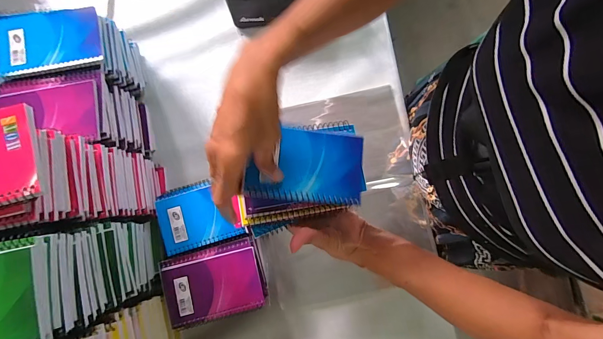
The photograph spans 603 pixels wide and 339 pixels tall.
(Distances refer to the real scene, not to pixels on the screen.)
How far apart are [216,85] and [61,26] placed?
0.732ft

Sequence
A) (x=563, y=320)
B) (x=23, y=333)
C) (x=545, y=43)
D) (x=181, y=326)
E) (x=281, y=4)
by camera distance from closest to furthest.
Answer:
1. (x=545, y=43)
2. (x=23, y=333)
3. (x=563, y=320)
4. (x=181, y=326)
5. (x=281, y=4)

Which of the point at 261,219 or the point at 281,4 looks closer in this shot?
the point at 261,219

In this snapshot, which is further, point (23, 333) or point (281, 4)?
point (281, 4)

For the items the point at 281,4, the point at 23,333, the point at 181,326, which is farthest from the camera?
the point at 281,4

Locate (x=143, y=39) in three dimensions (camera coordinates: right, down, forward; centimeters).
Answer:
(-29.1, -23.8, 56.9)

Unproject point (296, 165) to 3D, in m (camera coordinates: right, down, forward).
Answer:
(-0.006, -0.004, 0.333)

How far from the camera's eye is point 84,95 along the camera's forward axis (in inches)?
15.71

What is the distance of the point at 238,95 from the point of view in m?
0.250

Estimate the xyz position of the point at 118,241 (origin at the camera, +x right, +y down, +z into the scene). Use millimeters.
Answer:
(-216, 85, 366)

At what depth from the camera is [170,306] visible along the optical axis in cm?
43.1

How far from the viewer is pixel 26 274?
255 mm

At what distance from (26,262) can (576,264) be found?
42.2cm

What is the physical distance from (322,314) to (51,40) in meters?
0.545

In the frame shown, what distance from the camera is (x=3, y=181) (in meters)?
0.261

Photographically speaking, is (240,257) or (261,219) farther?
(240,257)

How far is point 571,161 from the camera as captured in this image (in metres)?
0.194

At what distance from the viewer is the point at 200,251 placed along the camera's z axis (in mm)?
450

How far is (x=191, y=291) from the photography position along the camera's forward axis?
436 mm

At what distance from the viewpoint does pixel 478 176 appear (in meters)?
0.347

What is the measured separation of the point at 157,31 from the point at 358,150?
0.460 m

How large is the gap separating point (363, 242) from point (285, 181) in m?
0.131

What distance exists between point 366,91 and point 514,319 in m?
0.384
